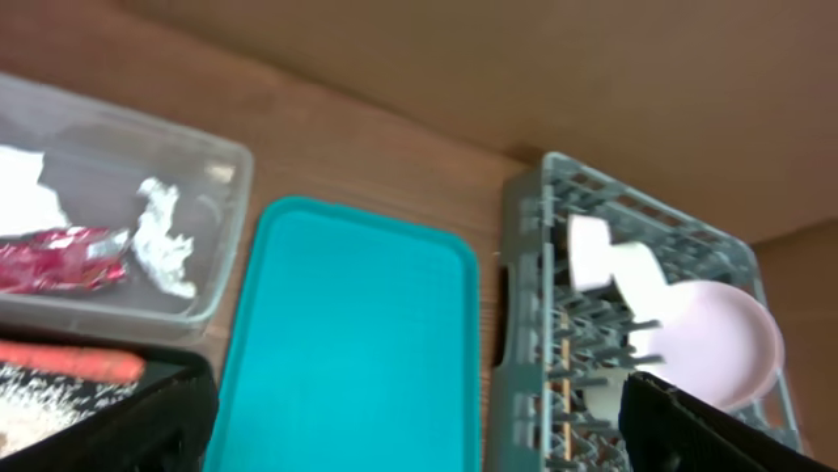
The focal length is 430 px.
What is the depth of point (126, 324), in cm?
35.2
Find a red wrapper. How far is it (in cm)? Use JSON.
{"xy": [62, 260], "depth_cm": 40.2}
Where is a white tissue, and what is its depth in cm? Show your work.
Position in the image: (161, 251)
Endpoints: (158, 181), (165, 292)
Apparent size = √((165 − 158)² + (292 − 181)²) = 111 px
True size ≈ 11.5 cm
Depth = focal length × true size / apparent size = 430 × 11.5 / 111 = 44.5 cm
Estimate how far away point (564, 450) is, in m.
0.512
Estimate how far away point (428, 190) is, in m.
0.651
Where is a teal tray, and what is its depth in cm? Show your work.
Position in the image: (350, 386)
Endpoints: (233, 334), (477, 334)
Apparent size = 477 − 233 = 244 px
True size ≈ 30.3 cm
Depth = focal length × true size / apparent size = 430 × 30.3 / 244 = 53.4 cm
